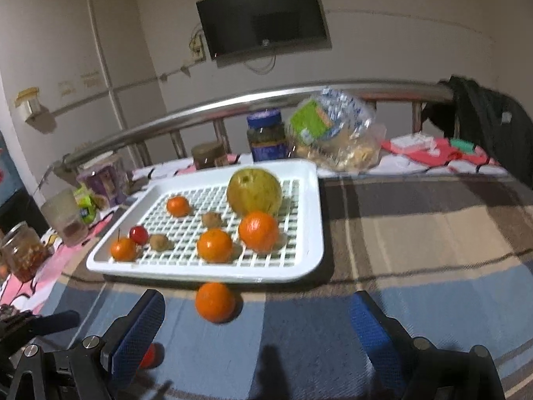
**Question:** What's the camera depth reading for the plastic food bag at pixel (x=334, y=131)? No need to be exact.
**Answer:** Roughly 382 mm.

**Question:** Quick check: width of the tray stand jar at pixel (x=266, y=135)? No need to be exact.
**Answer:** Approximately 68 mm.

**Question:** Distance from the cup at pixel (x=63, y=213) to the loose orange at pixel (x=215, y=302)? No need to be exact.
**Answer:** Straight line: 412 mm.

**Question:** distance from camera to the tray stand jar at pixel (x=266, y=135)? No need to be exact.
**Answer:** It's roughly 397 mm from the lens.

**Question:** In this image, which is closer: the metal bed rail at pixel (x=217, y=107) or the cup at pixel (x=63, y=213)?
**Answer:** Looks like the cup.

